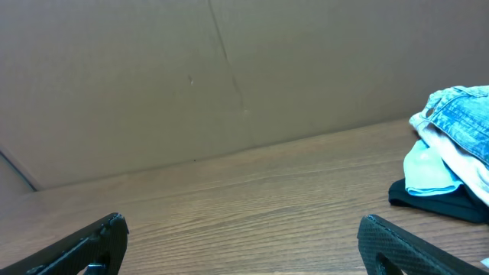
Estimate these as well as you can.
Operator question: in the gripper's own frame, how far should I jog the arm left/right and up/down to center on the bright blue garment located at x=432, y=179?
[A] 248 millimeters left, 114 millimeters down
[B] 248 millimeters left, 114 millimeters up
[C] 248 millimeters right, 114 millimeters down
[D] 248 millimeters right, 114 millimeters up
[C] 248 millimeters right, 114 millimeters down
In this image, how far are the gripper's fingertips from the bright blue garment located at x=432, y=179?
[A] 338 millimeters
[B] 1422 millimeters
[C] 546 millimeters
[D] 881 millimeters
[A] 338 millimeters
